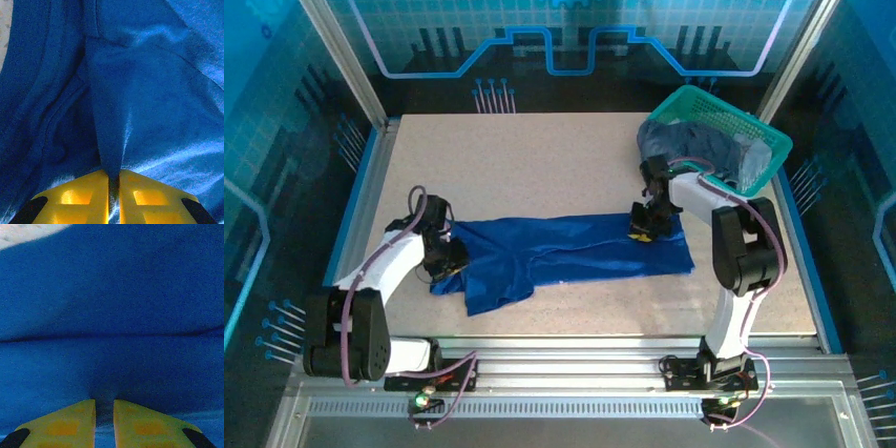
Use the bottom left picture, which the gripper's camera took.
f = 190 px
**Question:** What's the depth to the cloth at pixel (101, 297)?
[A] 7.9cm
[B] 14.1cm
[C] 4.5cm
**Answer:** [A] 7.9cm

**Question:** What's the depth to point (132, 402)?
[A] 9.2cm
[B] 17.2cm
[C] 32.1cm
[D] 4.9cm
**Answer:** [A] 9.2cm

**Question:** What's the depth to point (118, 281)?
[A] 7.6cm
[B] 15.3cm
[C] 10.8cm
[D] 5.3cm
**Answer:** [A] 7.6cm

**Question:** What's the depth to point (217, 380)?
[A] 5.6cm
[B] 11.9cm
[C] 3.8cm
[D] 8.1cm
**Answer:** [D] 8.1cm

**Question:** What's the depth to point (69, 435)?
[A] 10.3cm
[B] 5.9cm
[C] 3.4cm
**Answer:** [B] 5.9cm

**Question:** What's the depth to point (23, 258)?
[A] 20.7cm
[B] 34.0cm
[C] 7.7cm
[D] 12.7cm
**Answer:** [C] 7.7cm

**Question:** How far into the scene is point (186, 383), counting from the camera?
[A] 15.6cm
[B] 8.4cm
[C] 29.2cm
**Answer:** [B] 8.4cm

